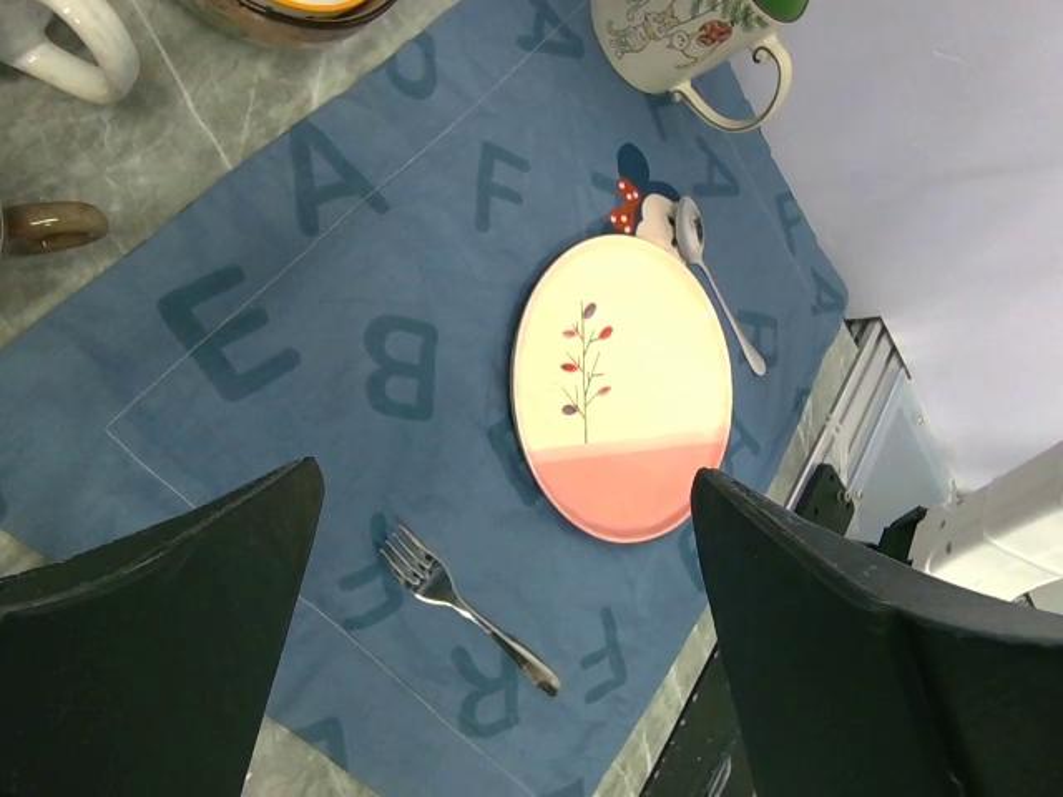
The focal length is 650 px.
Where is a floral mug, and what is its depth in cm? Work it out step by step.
Pixel: (658, 42)
Edge pixels: (613, 66), (791, 66)
Apparent size = 791 - 613 = 178 px
Actual size ~ 12.1 cm
Distance = focal length * actual size / apparent size = 650 * 12.1 / 178 = 44.2 cm
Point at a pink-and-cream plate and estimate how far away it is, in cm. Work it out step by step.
Pixel: (622, 364)
Edge pixels: (622, 236), (622, 542)
Apparent size = 542 - 236 = 306 px
Actual size ~ 20.9 cm
Distance = focal length * actual size / apparent size = 650 * 20.9 / 306 = 44.4 cm
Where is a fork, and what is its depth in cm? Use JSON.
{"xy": [416, 565], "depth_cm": 35.4}
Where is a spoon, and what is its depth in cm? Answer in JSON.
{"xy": [688, 216], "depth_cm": 48.9}
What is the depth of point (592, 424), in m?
0.431
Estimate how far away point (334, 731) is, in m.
0.326
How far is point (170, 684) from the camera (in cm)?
9.0
